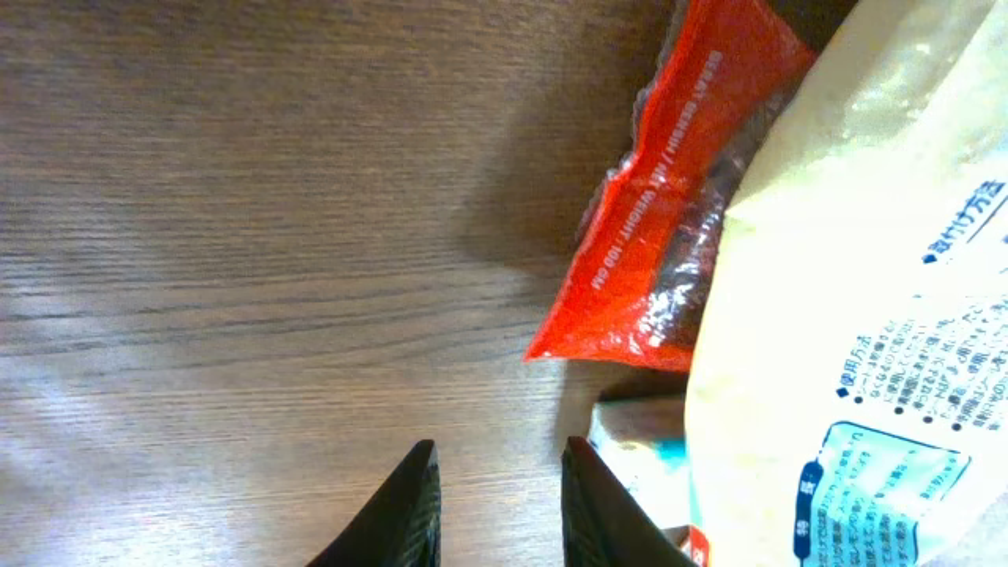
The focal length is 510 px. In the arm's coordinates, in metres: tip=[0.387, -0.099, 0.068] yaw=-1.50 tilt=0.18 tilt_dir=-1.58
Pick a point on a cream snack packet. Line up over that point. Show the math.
Cream snack packet: pixel (848, 377)
Spot straight below the gripper: (460, 280)
Offset right in the image: about 0.097 m
Offset up in the image: about -0.009 m
Image right, in the arm's axes = (cos(yaw), sin(yaw)) = (cos(-1.50), sin(-1.50)) = (0.071, -0.997)
Image up, in the arm's axes = (-sin(yaw), cos(yaw)) = (0.997, 0.071)
Move = offset right * image right + offset up * image up = 0.097 * (0.071, -0.997) + (-0.009) * (0.997, 0.071) = (-0.002, -0.097) m
New position = tip + move = (0.387, -0.099) + (-0.002, -0.097) = (0.385, -0.196) m
Distance to move = sqrt((-0.002)^2 + (-0.097)^2) = 0.097 m
Lined up before the move (within 0.02 m)? 0.097 >= 0.02, so no
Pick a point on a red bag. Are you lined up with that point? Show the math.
Red bag: pixel (741, 57)
Spot straight below the gripper: (460, 280)
Offset right in the image: about 0.064 m
Offset up in the image: about 0.067 m
Image right, in the arm's axes = (cos(yaw), sin(yaw)) = (cos(-1.50), sin(-1.50)) = (0.071, -0.997)
Image up, in the arm's axes = (-sin(yaw), cos(yaw)) = (0.997, 0.071)
Move = offset right * image right + offset up * image up = 0.064 * (0.071, -0.997) + 0.067 * (0.997, 0.071) = (0.071, -0.059) m
New position = tip + move = (0.387, -0.099) + (0.071, -0.059) = (0.458, -0.158) m
Distance to move = sqrt(0.071^2 + (-0.059)^2) = 0.092 m
Lined up (within 0.02 m)? 0.092 >= 0.02, so no
